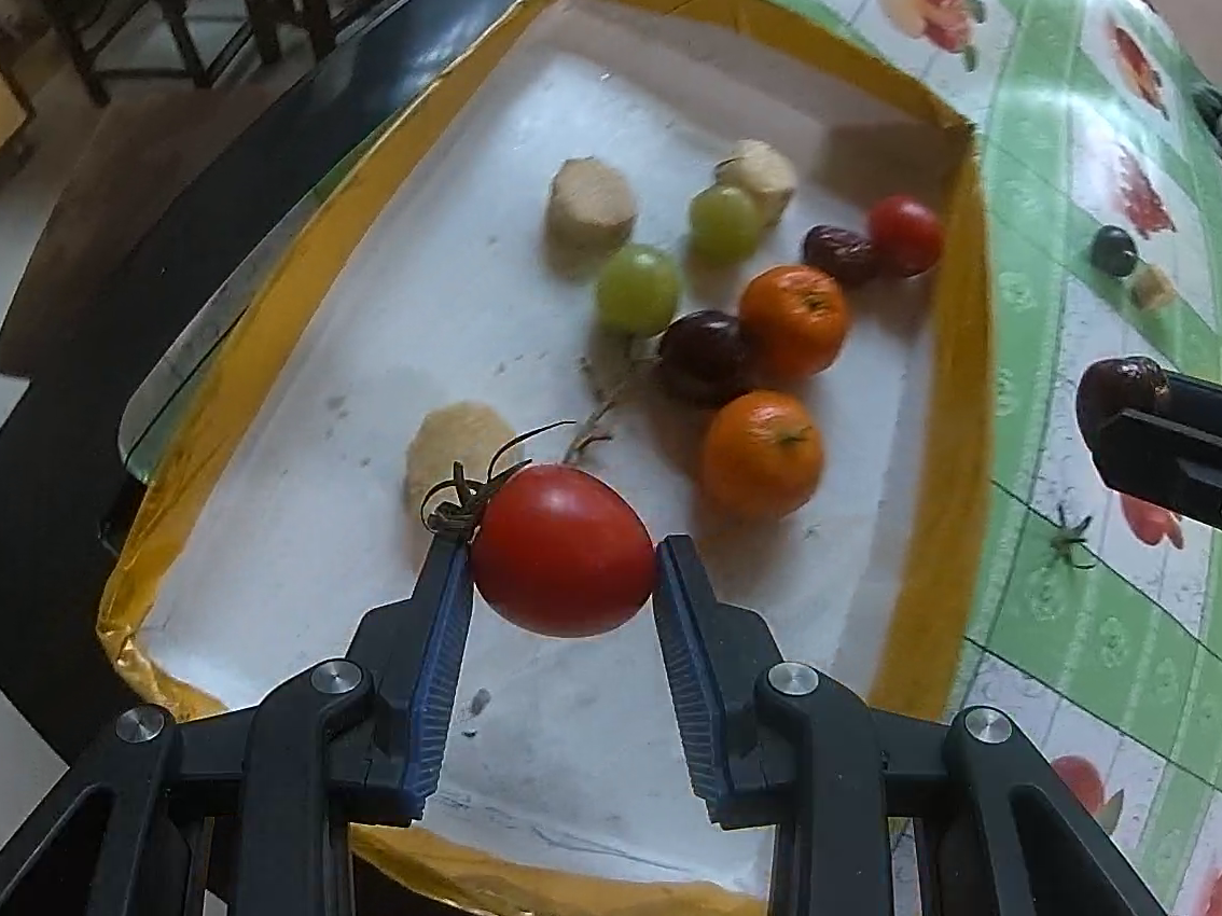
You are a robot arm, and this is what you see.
1. Suppose a sheet of paper hides the photo's left half. Would most of the yellow-rimmed tray @ <420, 289> be hidden?
(A) yes
(B) no
A
2. Relative to the yellow-rimmed tray @ <420, 289>, is steering to the right a move toward or away from it?
(A) toward
(B) away from
B
